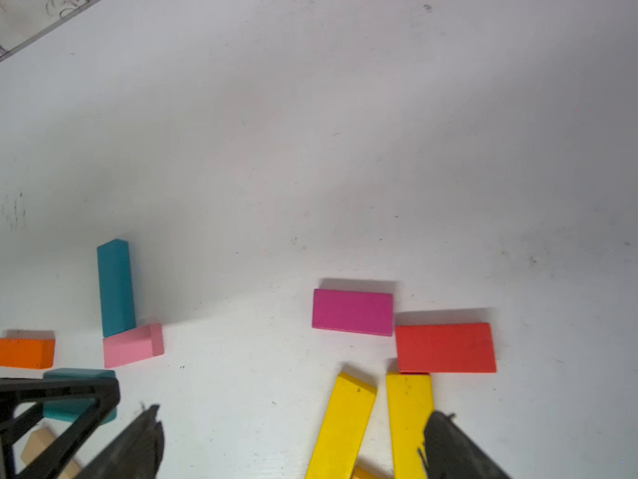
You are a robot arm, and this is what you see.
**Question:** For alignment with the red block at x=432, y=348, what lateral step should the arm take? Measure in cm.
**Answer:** right 9.8 cm

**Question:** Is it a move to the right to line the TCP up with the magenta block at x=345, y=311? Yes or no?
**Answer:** yes

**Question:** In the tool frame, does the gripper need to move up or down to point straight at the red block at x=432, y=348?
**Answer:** down

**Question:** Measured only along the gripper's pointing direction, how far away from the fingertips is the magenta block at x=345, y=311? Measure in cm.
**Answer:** roughly 13.0 cm

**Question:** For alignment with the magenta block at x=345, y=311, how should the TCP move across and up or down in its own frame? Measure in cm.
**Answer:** right 4.2 cm, down 5.5 cm

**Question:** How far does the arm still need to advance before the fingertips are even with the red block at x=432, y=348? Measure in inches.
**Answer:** roughly 4.1 in

